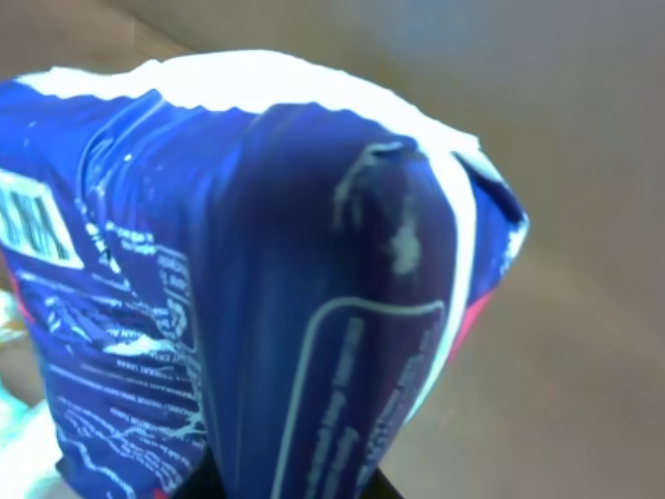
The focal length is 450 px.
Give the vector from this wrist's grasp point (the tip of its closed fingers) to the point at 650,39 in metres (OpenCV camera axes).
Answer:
(0.224, -0.177, 0.232)

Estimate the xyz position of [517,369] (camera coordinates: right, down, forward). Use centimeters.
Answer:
(19.0, 12.4, 48.8)

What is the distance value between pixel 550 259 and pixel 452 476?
0.268 metres

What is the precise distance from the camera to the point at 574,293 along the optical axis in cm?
53.6

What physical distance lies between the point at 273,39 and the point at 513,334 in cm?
40.9

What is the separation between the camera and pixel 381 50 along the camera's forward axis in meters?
0.432

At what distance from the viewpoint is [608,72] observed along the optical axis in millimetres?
357

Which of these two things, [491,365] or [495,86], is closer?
[495,86]

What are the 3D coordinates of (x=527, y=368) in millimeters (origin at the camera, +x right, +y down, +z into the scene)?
(201, 124, 491)

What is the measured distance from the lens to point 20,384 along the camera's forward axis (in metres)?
0.374

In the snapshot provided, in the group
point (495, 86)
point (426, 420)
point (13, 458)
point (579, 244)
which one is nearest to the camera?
point (13, 458)

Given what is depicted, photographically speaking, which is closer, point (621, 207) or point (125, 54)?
point (621, 207)

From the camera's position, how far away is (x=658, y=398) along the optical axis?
1.681 ft

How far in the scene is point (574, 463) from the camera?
46.6 centimetres

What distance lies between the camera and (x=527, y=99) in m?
0.406

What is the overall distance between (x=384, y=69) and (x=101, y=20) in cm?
36.1

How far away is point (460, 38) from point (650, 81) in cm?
14.0

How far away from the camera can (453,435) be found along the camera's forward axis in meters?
0.448

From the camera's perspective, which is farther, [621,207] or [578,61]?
[621,207]

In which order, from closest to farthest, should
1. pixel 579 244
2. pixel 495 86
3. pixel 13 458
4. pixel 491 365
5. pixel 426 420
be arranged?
pixel 13 458, pixel 495 86, pixel 426 420, pixel 491 365, pixel 579 244

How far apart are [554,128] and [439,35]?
132mm

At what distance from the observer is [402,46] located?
418 mm

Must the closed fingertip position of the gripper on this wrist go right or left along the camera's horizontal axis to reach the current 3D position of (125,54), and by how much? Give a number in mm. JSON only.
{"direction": "left", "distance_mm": 240}

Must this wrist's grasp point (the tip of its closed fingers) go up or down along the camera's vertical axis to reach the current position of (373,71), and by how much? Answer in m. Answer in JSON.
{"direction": "up", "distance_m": 0.214}

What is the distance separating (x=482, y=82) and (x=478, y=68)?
0.050ft

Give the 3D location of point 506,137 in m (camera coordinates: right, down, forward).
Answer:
(0.166, -0.108, 0.453)

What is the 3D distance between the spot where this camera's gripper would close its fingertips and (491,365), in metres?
0.433
